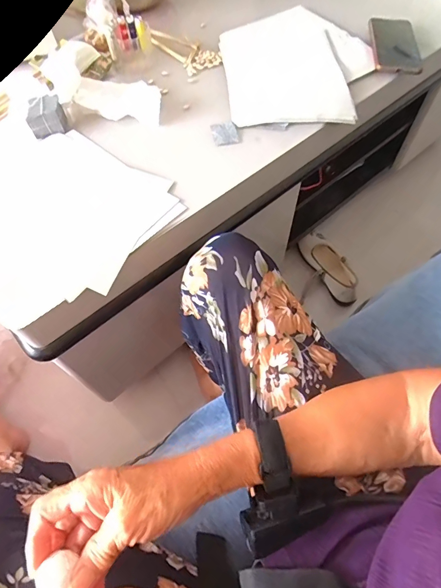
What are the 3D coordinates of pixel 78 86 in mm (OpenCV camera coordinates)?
(-224, -328, 578)

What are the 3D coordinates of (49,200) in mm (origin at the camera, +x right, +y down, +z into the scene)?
(-239, -130, 511)

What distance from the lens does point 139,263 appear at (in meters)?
0.642

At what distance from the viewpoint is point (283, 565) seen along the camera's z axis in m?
0.305

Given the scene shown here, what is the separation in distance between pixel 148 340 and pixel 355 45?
0.692 meters

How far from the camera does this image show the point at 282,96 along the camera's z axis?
2.512 feet

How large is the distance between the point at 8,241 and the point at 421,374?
500mm

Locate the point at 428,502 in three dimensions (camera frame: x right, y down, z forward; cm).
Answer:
(13.1, 13.1, 23.0)

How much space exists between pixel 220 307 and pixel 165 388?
475 millimetres

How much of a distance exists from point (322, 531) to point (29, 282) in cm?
40.1

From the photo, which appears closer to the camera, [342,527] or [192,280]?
[342,527]

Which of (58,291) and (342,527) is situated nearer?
(342,527)

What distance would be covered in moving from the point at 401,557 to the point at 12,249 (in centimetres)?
49.5

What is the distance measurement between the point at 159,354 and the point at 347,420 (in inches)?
21.38

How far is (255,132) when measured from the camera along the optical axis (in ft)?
1.829

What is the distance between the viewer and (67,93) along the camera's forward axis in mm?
562

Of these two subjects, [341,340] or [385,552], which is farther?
[341,340]

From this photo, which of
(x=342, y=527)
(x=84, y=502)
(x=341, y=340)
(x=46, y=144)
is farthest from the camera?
(x=46, y=144)

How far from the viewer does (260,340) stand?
0.383m

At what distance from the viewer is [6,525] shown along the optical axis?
0.359 m

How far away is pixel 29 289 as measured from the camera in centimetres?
43.1

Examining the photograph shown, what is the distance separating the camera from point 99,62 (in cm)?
64.2

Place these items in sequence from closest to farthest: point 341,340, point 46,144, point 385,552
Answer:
1. point 385,552
2. point 341,340
3. point 46,144
